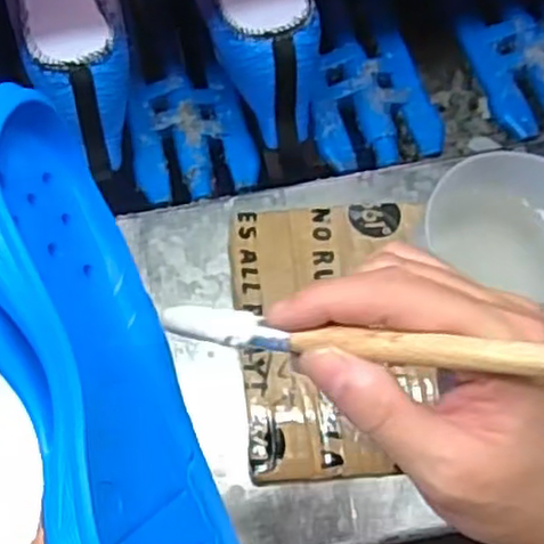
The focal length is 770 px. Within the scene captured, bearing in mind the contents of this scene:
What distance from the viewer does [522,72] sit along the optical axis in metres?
0.654

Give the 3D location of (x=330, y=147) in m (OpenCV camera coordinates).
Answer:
(0.042, -0.095, 0.607)

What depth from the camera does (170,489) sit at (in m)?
0.327

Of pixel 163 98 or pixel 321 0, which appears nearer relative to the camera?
pixel 163 98

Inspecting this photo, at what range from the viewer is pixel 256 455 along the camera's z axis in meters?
0.462

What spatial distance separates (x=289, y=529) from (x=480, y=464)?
8.50 inches

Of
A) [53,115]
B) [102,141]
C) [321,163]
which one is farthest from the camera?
[321,163]

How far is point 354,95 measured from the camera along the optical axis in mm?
622

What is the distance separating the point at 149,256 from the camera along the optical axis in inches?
20.23

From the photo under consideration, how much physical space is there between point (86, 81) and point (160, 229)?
110mm

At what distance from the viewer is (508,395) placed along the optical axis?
10.54 inches

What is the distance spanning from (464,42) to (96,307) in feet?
1.539

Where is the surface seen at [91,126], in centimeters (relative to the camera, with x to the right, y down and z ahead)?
(-12.5, -10.1, 52.3)

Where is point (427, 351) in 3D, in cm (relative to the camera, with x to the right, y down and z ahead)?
(5.0, 2.6, 26.5)

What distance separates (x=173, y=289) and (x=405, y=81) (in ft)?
0.888

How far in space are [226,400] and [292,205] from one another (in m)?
0.147

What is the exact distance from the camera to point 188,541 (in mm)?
325

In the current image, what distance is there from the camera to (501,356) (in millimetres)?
256

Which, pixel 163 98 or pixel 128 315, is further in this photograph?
pixel 163 98

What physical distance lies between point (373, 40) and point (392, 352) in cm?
44.8

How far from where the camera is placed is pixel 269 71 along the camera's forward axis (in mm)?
527

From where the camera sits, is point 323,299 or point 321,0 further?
point 321,0

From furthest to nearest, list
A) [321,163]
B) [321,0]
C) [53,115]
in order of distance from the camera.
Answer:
[321,0] > [321,163] > [53,115]
